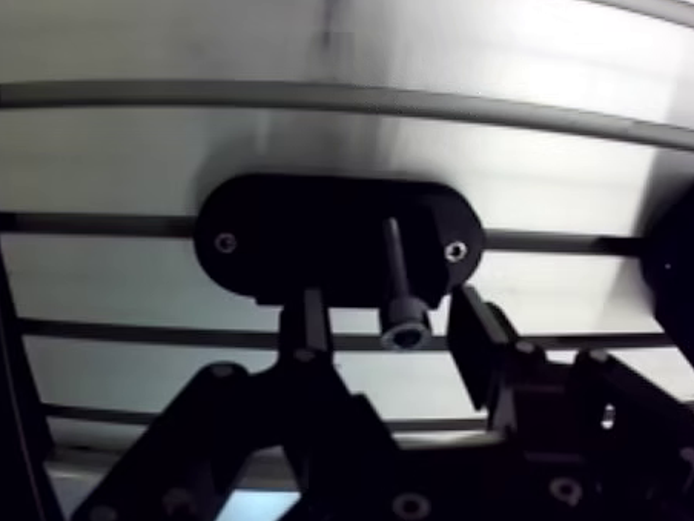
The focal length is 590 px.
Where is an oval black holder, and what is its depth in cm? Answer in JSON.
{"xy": [269, 235], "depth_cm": 20.1}
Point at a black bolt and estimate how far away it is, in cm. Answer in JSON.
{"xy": [403, 289], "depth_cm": 17.6}
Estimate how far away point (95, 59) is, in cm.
18.1
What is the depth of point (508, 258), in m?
0.22
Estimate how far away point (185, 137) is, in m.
0.20
